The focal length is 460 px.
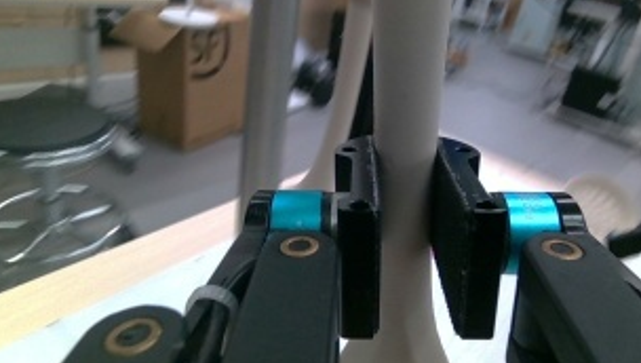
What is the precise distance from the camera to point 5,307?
1.293 feet

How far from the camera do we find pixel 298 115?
8.091 ft

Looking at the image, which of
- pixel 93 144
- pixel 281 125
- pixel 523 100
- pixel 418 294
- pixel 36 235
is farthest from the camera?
pixel 523 100

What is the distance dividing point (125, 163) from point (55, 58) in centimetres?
48.8

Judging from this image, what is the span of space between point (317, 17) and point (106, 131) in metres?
2.470

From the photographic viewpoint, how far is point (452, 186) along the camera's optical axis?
0.085 m

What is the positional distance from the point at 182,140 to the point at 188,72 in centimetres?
30.3

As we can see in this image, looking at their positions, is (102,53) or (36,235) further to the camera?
(102,53)

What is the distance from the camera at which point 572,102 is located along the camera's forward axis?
2926 millimetres

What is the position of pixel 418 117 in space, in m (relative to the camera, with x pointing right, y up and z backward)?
(0.020, 0.013, -0.090)

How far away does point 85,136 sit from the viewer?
1.067 metres

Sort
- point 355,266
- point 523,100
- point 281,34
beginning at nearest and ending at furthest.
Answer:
point 355,266
point 281,34
point 523,100

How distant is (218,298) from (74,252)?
1429 millimetres

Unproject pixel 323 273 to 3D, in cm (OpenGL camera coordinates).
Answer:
(0.1, -1.3, -6.6)

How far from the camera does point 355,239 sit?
80 millimetres

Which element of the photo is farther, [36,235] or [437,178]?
[36,235]

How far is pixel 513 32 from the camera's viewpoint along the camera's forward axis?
483.9cm

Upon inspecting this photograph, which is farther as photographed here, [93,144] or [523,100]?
[523,100]

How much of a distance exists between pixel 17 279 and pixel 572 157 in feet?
8.589

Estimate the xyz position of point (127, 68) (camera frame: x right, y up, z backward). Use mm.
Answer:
(-1060, 627, -2589)

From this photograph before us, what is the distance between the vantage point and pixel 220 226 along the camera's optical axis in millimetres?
514

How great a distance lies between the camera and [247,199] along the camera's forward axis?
21.6cm

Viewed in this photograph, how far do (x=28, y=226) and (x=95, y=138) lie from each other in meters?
0.509
